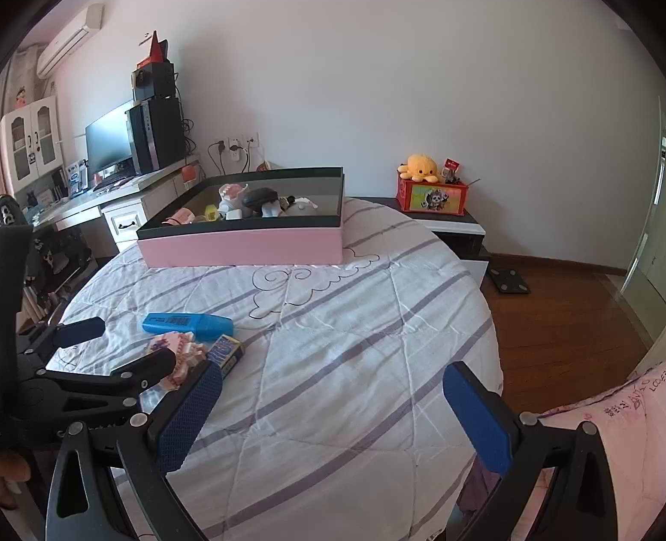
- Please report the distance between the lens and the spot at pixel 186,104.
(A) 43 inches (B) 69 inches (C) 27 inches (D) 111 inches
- (A) 43 inches
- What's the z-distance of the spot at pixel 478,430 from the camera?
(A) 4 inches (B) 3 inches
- (B) 3 inches
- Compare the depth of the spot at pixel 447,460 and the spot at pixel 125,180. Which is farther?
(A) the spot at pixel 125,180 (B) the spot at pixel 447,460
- (A) the spot at pixel 125,180
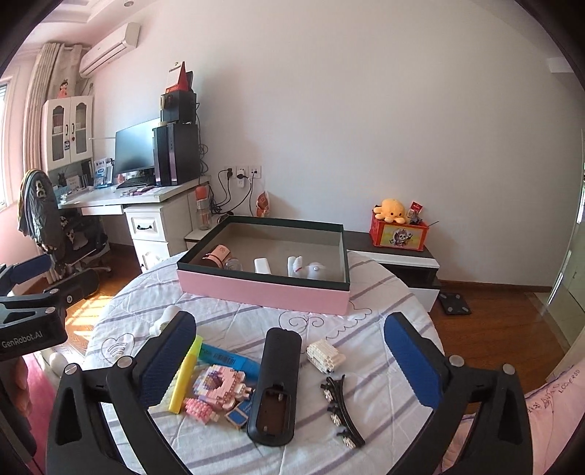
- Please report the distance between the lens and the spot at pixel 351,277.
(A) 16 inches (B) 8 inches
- (A) 16 inches
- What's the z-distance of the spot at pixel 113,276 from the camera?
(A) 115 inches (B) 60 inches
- (B) 60 inches
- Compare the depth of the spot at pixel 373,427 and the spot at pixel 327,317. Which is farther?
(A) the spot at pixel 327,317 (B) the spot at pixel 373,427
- (A) the spot at pixel 327,317
